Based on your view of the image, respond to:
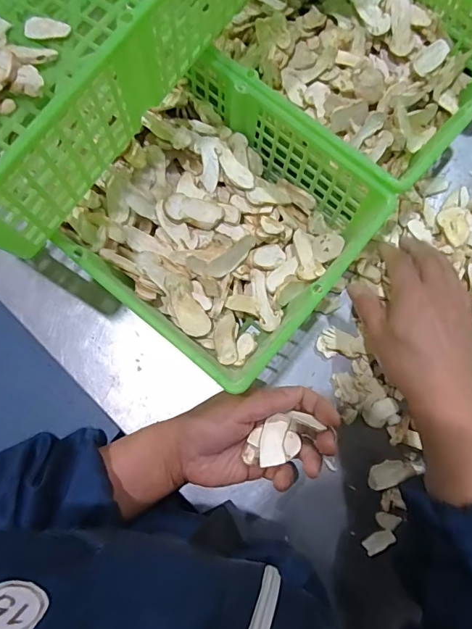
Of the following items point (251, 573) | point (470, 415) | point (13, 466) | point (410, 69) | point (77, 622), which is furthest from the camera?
point (410, 69)

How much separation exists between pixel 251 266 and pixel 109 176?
152mm

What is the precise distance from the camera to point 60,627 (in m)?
0.185

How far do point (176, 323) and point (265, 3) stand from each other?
342 mm

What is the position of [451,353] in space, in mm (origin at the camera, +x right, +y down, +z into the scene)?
(162, 30, 310)

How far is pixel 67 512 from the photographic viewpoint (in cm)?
32.5

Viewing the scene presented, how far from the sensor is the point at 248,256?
0.404 meters

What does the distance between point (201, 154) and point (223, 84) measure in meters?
0.066

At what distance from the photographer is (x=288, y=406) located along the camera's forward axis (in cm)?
35.6

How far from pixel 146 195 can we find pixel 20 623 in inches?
12.44

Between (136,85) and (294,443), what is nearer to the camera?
(136,85)

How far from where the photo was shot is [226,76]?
376mm

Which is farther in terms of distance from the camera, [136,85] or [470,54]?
[470,54]

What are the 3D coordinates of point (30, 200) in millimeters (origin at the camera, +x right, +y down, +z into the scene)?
(-137, -76, 285)

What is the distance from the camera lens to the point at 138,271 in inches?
15.13

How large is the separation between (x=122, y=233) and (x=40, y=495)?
22.1 cm

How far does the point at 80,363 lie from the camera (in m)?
0.425

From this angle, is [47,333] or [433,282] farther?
[47,333]

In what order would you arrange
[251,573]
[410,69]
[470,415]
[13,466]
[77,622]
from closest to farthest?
1. [77,622]
2. [251,573]
3. [470,415]
4. [13,466]
5. [410,69]

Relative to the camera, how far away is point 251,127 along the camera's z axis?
40.0cm

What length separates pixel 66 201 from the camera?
0.324 m

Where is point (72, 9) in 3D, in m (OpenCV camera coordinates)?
(-0.145, -0.272, 0.378)

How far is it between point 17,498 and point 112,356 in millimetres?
147
